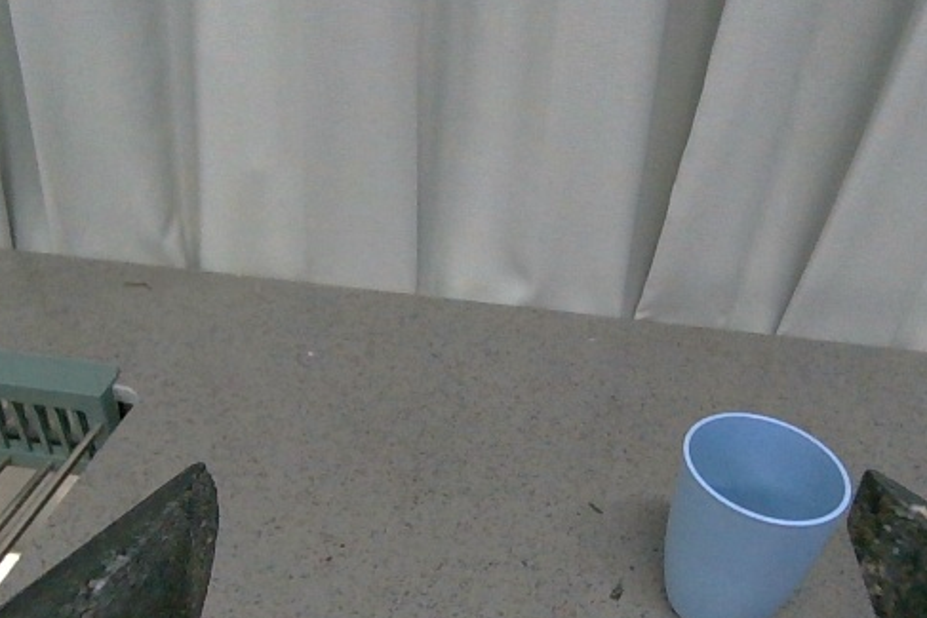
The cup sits 13.7 inches from the gripper's fingertips.
